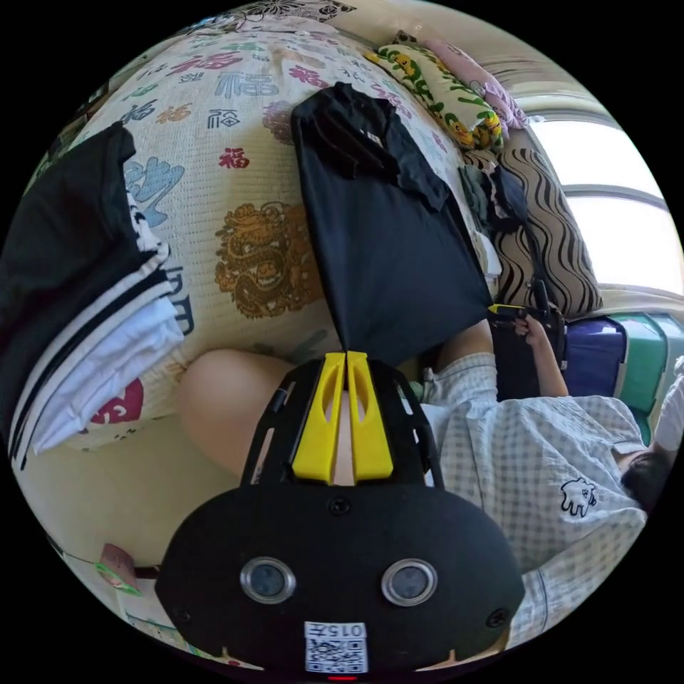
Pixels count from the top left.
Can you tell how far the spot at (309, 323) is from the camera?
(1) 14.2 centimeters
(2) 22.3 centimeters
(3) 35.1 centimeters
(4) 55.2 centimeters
3
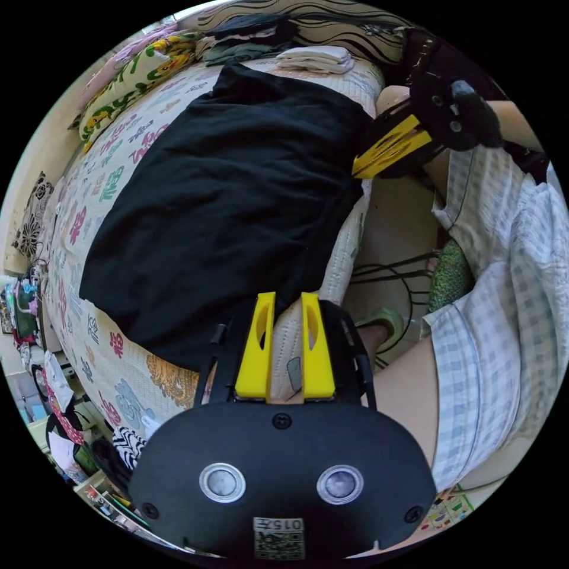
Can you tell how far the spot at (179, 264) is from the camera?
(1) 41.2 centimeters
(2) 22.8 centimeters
2
